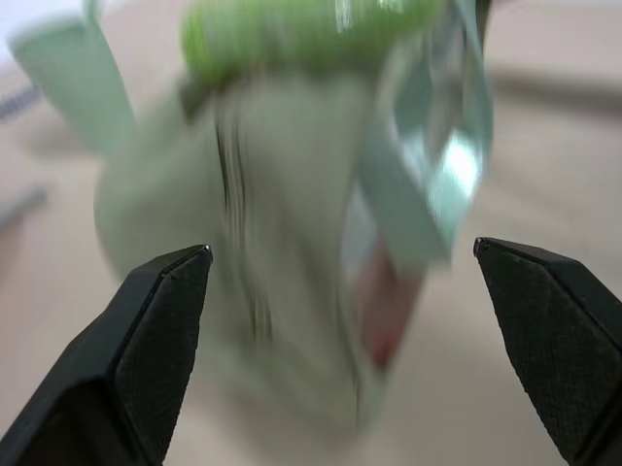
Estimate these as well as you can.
Camera-to-spot at 67,22 range?
A: 18.9 centimeters
B: 31.9 centimeters
C: 11.2 centimeters
Answer:
B
whats closer to the camera the spot at 96,100 or the spot at 51,378
A: the spot at 96,100
B: the spot at 51,378
Answer:
B
How far away from the viewer does the spot at 537,349 sit?
A: 15.4 centimeters
B: 1.9 centimeters
C: 3.8 centimeters
D: 7.7 centimeters
Answer:
D
Distance between the spot at 137,291 and the spot at 537,349 please
A: 32.1 centimeters
B: 7.9 centimeters
C: 15.9 centimeters
Answer:
B
What's the distance from my viewpoint to the spot at 137,291?
A: 13.2 centimeters
B: 7.1 centimeters
Answer:
B
Please tell me the depth of the spot at 556,364 as seen from the camera.
A: 2.4 centimeters
B: 1.4 centimeters
C: 4.2 centimeters
D: 7.1 centimeters
Answer:
D
what depth is the spot at 96,28 at
A: 50.3 centimeters
B: 32.0 centimeters
C: 20.4 centimeters
D: 79.0 centimeters
Answer:
B
Distance, the spot at 96,100 to the spot at 67,22?
A: 6.7 centimeters
B: 11.2 centimeters
Answer:
A
